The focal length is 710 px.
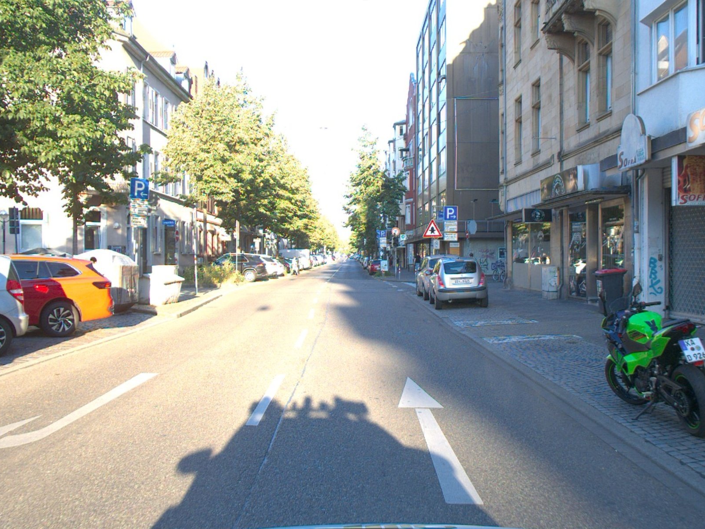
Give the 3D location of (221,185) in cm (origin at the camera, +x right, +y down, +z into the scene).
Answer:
(-712, -407, 3881)

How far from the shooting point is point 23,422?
22.3ft

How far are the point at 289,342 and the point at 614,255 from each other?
10.8 meters

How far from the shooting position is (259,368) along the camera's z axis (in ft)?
33.2

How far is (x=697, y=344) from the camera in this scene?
578 cm

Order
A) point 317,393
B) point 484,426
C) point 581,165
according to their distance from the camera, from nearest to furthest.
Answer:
point 484,426 < point 317,393 < point 581,165

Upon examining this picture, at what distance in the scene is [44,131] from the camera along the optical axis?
1415 cm

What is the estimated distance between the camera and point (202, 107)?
40.7 m

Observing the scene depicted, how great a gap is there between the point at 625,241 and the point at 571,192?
1.97 meters

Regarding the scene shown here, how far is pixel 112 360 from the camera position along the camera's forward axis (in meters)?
10.9

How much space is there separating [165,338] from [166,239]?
4019cm

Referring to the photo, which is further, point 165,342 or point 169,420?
point 165,342

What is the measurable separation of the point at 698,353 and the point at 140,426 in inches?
194

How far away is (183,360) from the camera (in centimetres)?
1090

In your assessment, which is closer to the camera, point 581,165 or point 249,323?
point 249,323

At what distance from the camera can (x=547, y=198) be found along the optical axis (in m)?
21.7

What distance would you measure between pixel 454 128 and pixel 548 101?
88.4 feet

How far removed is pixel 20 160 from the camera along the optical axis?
16.2m

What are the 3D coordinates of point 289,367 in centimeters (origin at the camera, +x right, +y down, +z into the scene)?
(-91, 141, 1022)

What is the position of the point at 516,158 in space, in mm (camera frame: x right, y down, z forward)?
(6937, -4287, 30032)

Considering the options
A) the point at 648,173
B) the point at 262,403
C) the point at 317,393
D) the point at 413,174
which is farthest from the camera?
the point at 413,174

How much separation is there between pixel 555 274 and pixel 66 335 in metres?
15.8

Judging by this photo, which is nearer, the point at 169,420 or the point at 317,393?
the point at 169,420
